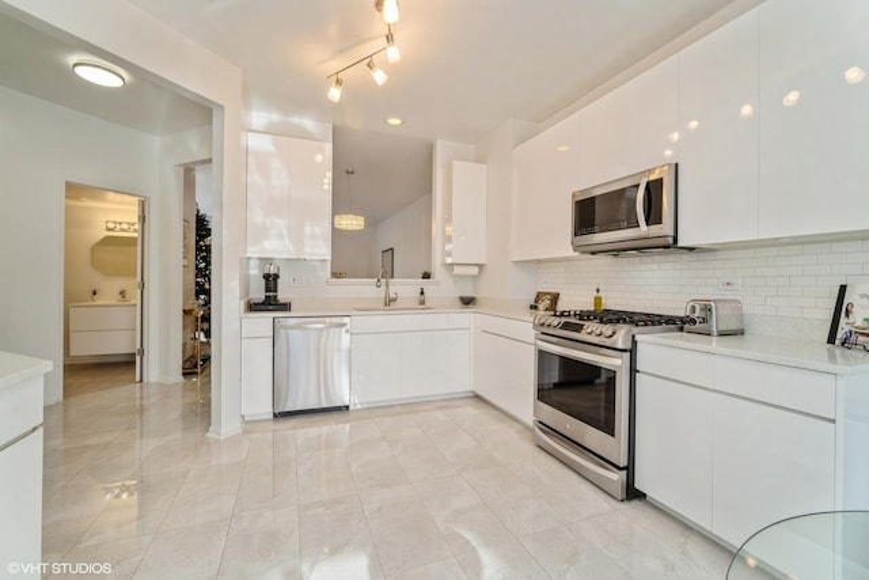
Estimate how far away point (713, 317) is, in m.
1.972
